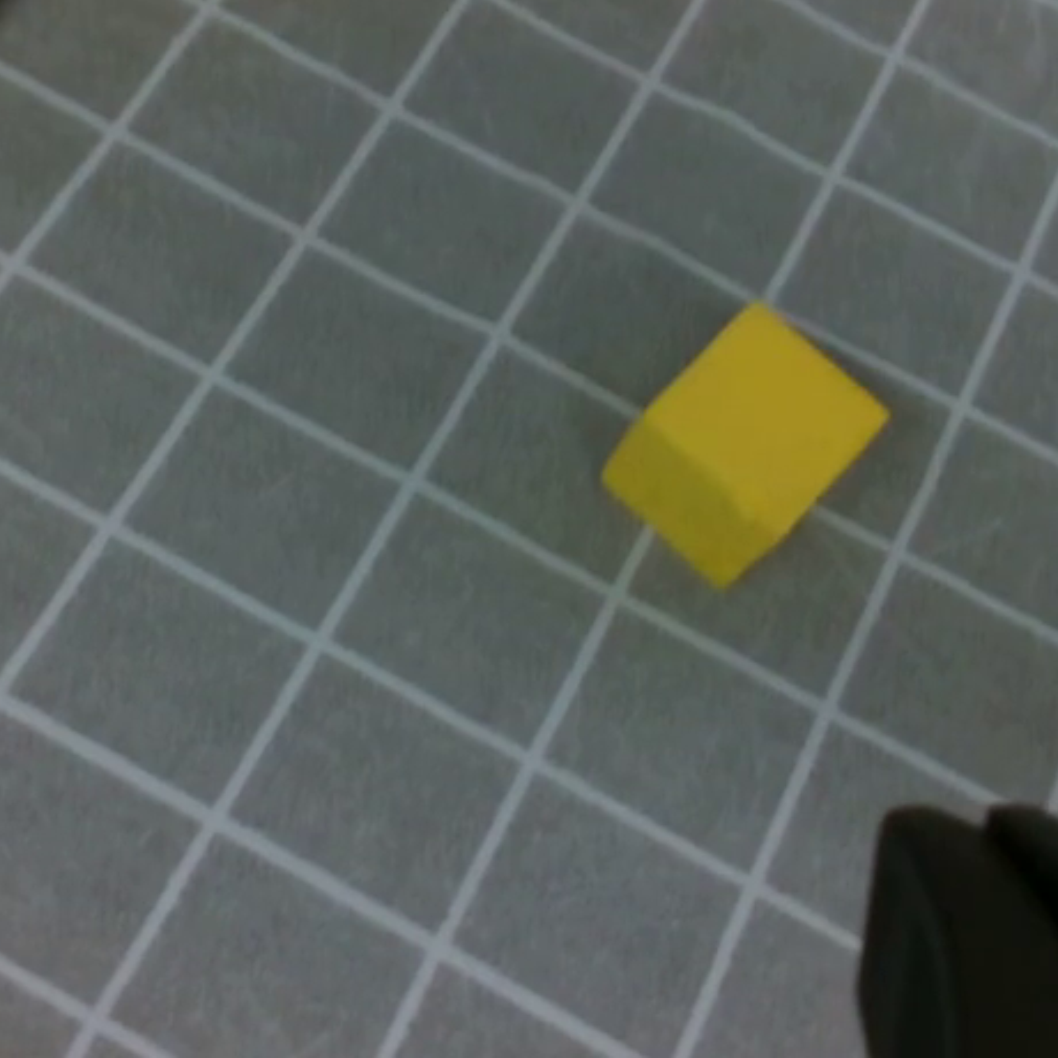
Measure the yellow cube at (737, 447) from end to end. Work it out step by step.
Physical size ≈ 4.9 cm
Opposite edges: (658, 535), (823, 355)
Size in the image = sqrt((823 - 658)^2 + (535 - 355)^2) = 244 px
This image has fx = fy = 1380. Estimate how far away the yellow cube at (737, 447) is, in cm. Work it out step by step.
Distance from the camera = focal length * physical size / size in the image = 1380 * 4.9 / 244 = 27.7 cm
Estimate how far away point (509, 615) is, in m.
0.28
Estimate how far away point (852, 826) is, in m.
0.28
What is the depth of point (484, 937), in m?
0.26
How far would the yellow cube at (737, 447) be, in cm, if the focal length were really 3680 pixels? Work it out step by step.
Distance from the camera = focal length * physical size / size in the image = 3680 * 4.9 / 244 = 73.9 cm
